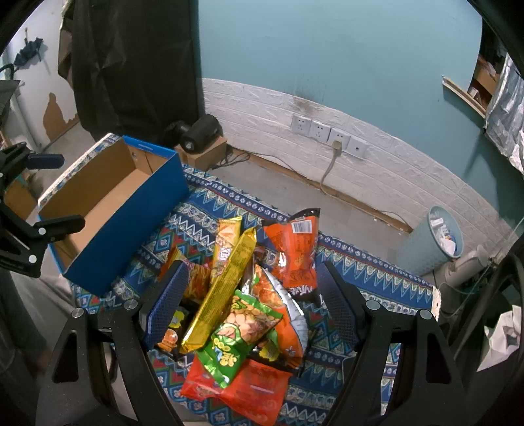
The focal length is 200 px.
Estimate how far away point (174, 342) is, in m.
0.234
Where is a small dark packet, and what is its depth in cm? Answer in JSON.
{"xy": [170, 338], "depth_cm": 23.7}
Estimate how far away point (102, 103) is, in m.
0.530
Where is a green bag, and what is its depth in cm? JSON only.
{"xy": [239, 331], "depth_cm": 22.1}
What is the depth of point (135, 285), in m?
0.295
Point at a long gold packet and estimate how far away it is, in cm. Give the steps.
Pixel: (226, 285)
Opposite edges: (211, 286), (231, 297)
Size in pixels = √((231 − 211)² + (297 − 286)²) = 23 px
Actual size ≈ 3.2 cm
Distance = focal length × actual size / size in pixels = 200 × 3.2 / 23 = 27.8 cm
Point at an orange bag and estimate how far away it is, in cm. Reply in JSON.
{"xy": [295, 252], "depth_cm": 28.9}
